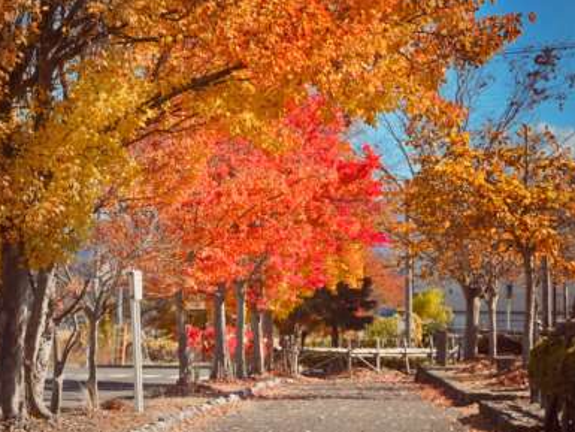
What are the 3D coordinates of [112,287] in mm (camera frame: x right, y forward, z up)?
(-3496, 22299, -1434)

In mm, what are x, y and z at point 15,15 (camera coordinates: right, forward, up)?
(-3042, 12492, 2240)

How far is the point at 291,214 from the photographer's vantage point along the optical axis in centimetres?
3104

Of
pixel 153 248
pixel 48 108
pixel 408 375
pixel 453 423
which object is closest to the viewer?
pixel 48 108

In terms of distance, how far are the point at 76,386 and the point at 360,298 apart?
1079 inches

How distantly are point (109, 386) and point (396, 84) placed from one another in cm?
1960

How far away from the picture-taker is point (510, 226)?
81.3ft

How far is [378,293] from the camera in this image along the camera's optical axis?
78.5 m

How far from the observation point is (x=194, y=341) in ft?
153

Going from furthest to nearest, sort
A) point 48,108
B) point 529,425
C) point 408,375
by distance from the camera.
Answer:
point 408,375
point 529,425
point 48,108

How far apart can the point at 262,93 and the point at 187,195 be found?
7.92m

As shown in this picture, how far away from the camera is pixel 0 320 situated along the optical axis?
15623 millimetres

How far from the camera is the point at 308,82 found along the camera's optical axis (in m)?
14.4

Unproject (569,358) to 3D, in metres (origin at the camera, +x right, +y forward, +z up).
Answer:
(3.49, 13.86, -1.75)

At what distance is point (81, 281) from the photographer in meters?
25.6

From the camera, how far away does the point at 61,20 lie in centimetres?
1450

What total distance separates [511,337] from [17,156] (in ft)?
132

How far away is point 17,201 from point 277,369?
34487 millimetres

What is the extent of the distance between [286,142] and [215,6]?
149 inches

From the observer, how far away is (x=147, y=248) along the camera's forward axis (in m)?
23.5

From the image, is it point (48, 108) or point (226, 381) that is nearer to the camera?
point (48, 108)

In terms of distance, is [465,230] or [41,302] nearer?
[41,302]

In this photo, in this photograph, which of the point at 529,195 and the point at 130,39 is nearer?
the point at 130,39
